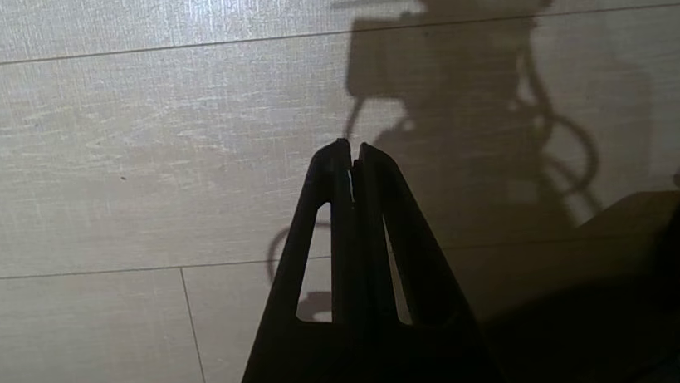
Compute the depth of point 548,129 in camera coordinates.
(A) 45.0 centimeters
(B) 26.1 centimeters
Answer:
A
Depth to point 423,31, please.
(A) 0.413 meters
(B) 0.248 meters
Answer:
A
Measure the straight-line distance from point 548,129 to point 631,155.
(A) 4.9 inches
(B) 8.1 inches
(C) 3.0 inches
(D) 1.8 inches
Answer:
C
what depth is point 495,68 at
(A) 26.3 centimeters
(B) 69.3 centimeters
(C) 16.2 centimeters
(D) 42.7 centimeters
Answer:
D
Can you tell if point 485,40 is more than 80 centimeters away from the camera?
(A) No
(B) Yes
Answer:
A
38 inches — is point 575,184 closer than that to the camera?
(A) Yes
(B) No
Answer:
A
